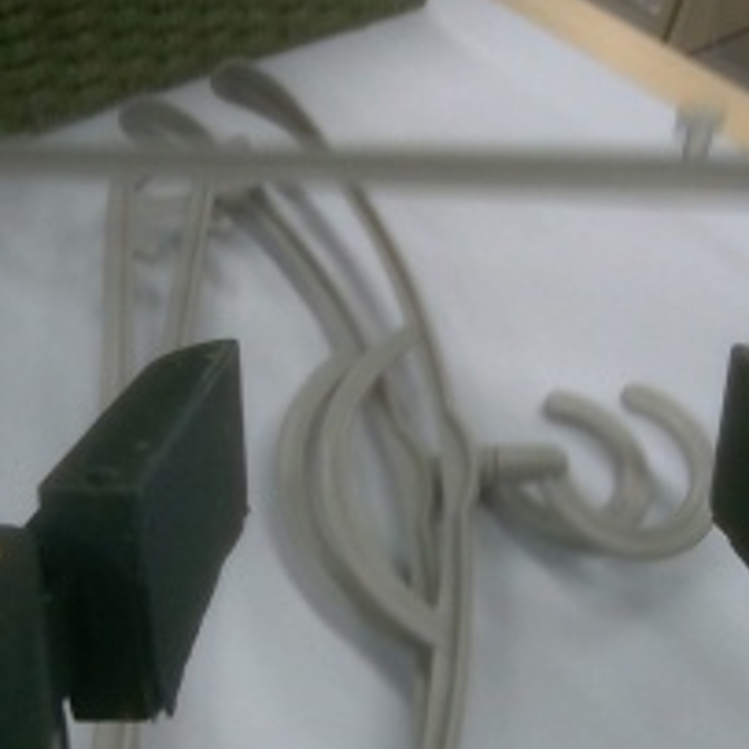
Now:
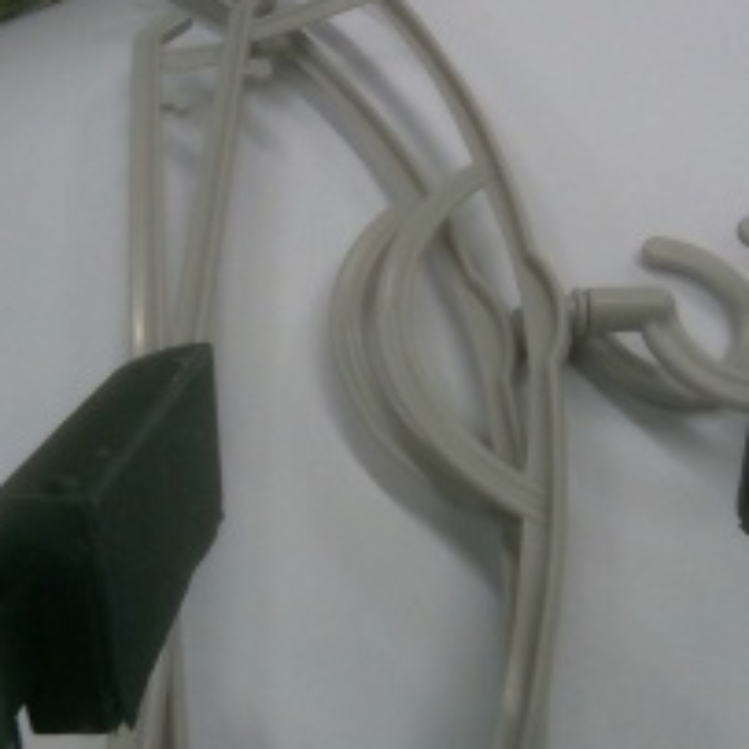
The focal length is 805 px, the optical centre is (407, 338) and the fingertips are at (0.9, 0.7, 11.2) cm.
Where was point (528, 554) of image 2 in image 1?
[437, 677]
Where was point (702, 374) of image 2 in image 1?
[585, 523]
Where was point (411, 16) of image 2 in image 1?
[357, 181]
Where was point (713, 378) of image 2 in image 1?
[593, 527]
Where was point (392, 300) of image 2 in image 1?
[332, 447]
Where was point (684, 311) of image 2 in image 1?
[576, 462]
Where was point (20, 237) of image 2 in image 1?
out of view
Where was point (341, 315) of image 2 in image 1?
[287, 452]
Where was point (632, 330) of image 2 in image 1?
[532, 481]
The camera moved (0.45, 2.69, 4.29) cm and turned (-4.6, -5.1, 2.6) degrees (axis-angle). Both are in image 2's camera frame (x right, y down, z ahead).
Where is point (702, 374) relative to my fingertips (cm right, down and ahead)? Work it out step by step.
In image 1: (585, 523)
Lens distortion: small
With the camera's turn undone = (585, 523) rotated by (4.6, 5.1, -2.6) degrees = (666, 450)
Parallax in y = 450 - 374 = 76 px
Pixels from centre = 450 - 338 = 112 px
Depth = (focal length * move down - pixels from centre * move ahead) / parallax = (805 * 2.69 - 112 * 4.29) / 76 = (2165.45 - 480.48) / 76 = 1684.97 / 76 = 22.2 cm
Right of the camera = (x - centre x) * depth / focal length = (702 - 407) * 22.2 / 805 = 8.1 cm
Down from the camera = (y - centre y) * depth / focal length = (374 - 338) * 22.2 / 805 = 1.0 cm
From the fingertips = (right, down, depth) - fingertips = (8.1, 1.0, 22.2) - (0.9, 0.7, 11.2) = (7.2, 0.3, 11.0) cm
Between the fingers? no
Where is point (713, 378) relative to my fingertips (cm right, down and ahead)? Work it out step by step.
In image 1: (593, 527)
Lens distortion: small
With the camera's turn undone = (593, 527) rotated by (4.6, 5.1, -2.6) degrees = (674, 453)
Parallax in y = 453 - 378 = 75 px
Pixels from centre = 453 - 338 = 115 px
Depth = (focal length * move down - pixels from centre * move ahead) / parallax = (805 * 2.69 - 115 * 4.29) / 75 = (2165.45 - 493.35) / 75 = 1672.1 / 75 = 22.3 cm
Right of the camera = (x - centre x) * depth / focal length = (713 - 407) * 22.3 / 805 = 8.5 cm
Down from the camera = (y - centre y) * depth / focal length = (378 - 338) * 22.3 / 805 = 1.1 cm
From the fingertips = (right, down, depth) - fingertips = (8.5, 1.1, 22.3) - (0.9, 0.7, 11.2) = (7.6, 0.4, 11.1) cm
Between the fingers? no
